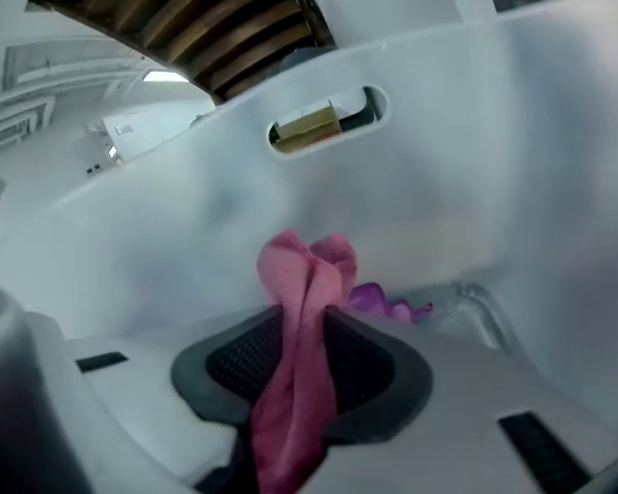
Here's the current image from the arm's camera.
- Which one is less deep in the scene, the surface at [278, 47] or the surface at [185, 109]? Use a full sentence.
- When the surface at [278, 47] and the surface at [185, 109] are compared by distance to the camera, the closer is the surface at [278, 47].
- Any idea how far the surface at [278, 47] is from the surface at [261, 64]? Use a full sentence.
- The distance separating the surface at [278, 47] and the surface at [261, 64] is roughly 30 cm.
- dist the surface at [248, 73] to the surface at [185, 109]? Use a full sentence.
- The distance separating the surface at [248, 73] and the surface at [185, 109] is roughly 215 cm.
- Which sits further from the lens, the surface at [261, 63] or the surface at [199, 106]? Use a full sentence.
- Of the surface at [199, 106] and the surface at [261, 63], the camera is farther from the surface at [199, 106].
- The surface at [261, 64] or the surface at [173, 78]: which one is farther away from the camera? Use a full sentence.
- Out of the surface at [261, 64] and the surface at [173, 78], the one further from the camera is the surface at [173, 78].
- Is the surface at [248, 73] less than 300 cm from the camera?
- yes
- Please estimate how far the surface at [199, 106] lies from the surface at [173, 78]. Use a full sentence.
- A straight line from the surface at [199, 106] to the surface at [173, 78] would be 148 cm long.
